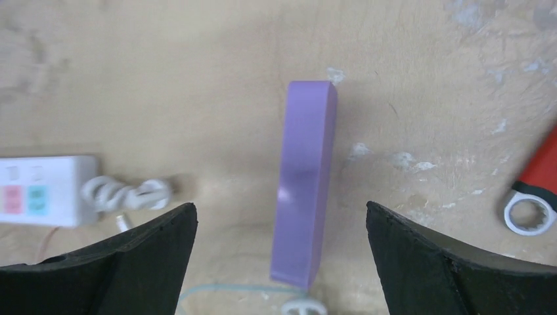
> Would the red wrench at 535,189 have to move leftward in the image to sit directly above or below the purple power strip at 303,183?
Yes.
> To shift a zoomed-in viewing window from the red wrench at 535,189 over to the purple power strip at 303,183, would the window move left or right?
Left.
